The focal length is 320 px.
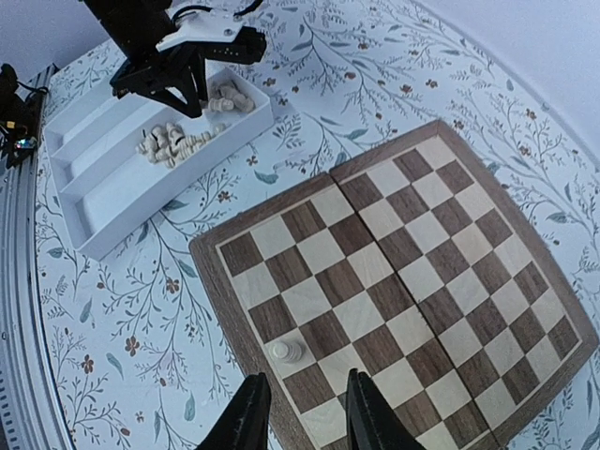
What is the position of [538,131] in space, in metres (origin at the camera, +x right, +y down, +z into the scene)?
(0.306, -0.118, 0.323)

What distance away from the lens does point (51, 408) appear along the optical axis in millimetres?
233

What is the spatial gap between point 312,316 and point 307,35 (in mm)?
407

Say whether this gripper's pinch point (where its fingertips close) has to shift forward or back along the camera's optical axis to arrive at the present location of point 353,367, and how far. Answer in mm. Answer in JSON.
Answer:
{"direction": "forward", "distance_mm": 126}

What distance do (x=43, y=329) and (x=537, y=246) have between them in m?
0.53

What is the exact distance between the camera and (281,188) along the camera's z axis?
0.32m

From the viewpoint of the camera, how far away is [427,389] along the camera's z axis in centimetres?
20.4

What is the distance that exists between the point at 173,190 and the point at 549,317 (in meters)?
0.38

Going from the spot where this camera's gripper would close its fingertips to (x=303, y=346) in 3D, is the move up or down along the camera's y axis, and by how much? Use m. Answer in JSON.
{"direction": "down", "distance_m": 0.041}

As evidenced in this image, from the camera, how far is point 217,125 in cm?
34.1

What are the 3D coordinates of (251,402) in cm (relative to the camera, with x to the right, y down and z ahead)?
(-1.3, 4.8, 7.5)

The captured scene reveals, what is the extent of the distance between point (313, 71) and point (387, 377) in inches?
14.34

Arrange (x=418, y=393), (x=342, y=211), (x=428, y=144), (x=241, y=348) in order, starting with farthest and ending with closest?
(x=428, y=144) > (x=342, y=211) > (x=241, y=348) > (x=418, y=393)

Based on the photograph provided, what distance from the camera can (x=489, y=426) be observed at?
18.4 cm

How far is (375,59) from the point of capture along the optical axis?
393 mm

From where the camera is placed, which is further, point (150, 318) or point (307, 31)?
point (307, 31)

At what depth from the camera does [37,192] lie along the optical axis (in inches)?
14.18

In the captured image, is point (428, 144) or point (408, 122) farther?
point (408, 122)

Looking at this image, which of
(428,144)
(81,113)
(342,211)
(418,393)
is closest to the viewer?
(418,393)

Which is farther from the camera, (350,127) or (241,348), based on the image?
(350,127)

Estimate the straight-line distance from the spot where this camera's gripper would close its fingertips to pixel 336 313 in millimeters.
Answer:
147

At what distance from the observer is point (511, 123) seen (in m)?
0.33

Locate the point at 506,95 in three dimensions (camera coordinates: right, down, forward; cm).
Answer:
(28.1, -17.5, 35.2)

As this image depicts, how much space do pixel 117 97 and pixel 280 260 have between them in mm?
363

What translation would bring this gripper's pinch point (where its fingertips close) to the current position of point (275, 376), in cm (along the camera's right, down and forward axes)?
(-2.1, 6.3, 12.8)

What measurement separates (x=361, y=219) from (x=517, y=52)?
1.296 feet

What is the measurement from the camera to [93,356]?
259 mm
